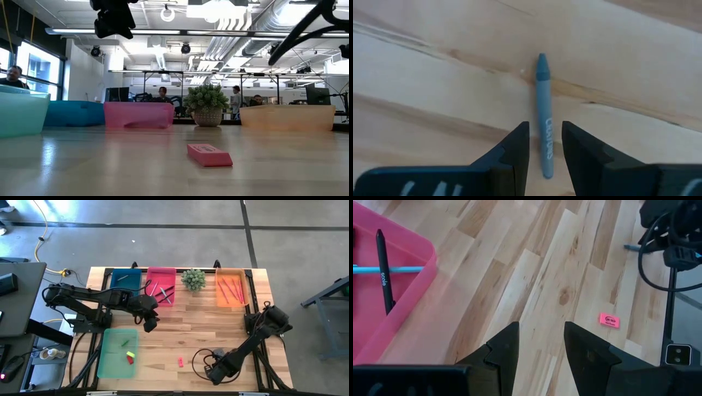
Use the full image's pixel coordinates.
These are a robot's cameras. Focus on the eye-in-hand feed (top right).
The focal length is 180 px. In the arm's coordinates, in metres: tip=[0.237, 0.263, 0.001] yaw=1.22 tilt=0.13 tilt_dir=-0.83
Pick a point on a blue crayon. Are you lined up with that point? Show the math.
Blue crayon: pixel (543, 114)
Spot straight below the gripper: (548, 126)
Offset right in the image ~ -0.002 m
Offset up in the image ~ 0.009 m
Image right, in the arm's axes = (cos(yaw), sin(yaw)) = (cos(1.22), sin(1.22)) = (0.344, 0.939)
Image up, in the arm's axes = (-sin(yaw), cos(yaw)) = (-0.939, 0.344)
Move = offset right * image right + offset up * image up = -0.002 * (0.344, 0.939) + 0.009 * (-0.939, 0.344) = (-0.009, 0.001) m
Goal = tip + move = (0.237, 0.263) + (-0.009, 0.001) = (0.228, 0.264) m
Distance to move = sqrt((-0.009)**2 + 0.001**2) = 0.009 m
Lined up (within 0.02 m)? 0.009 < 0.02, so yes
